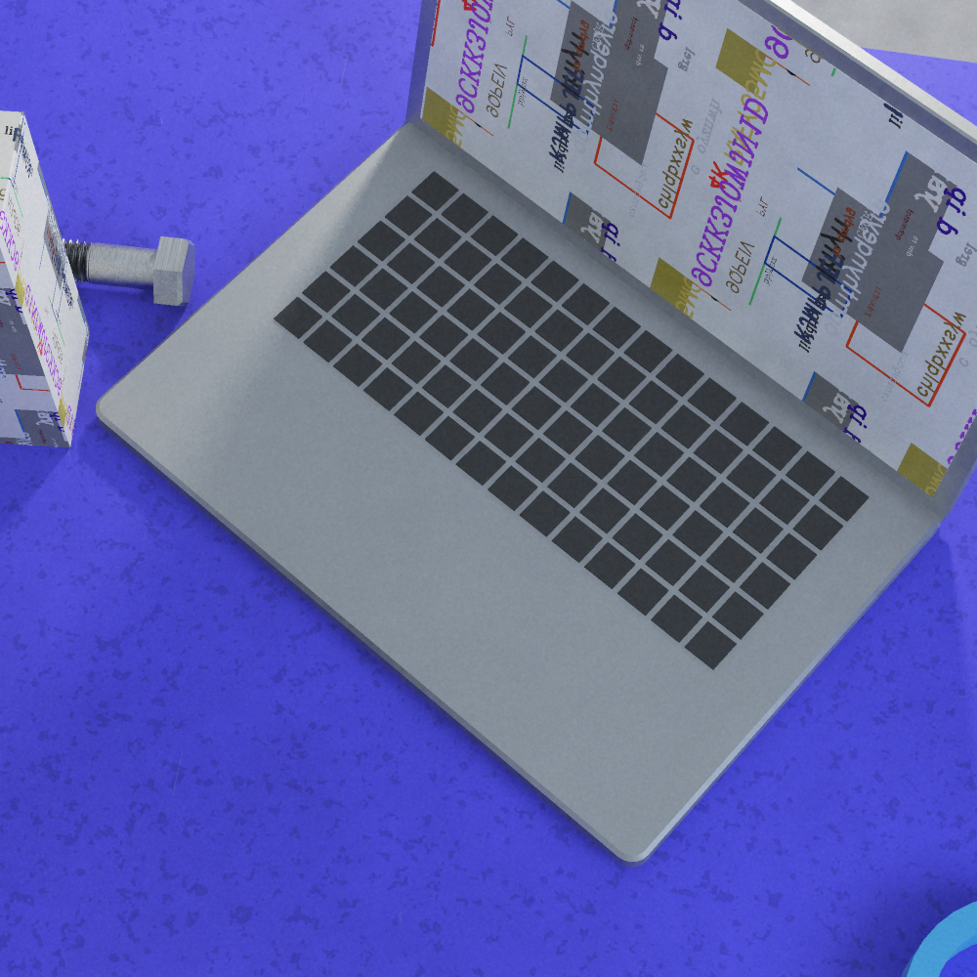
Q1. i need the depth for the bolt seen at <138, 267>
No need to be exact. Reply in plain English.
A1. From the lens, the bolt seen at <138, 267> is about 101cm away.

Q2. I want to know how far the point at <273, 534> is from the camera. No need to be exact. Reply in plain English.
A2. Along the camera's viewing axis, the point at <273, 534> is 97cm out.

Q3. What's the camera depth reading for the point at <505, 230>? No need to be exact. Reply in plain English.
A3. From the viewpoint of this photo, the point at <505, 230> is 104cm away.

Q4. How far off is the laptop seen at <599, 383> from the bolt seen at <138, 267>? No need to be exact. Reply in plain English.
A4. Going straight from the bolt seen at <138, 267> to the laptop seen at <599, 383> covers 22cm.

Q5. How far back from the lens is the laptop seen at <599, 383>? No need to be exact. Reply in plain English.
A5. The distance from the camera to the laptop seen at <599, 383> comes out to 100cm.

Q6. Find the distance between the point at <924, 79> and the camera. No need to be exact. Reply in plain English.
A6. The distance from the camera to the point at <924, 79> is 110cm.

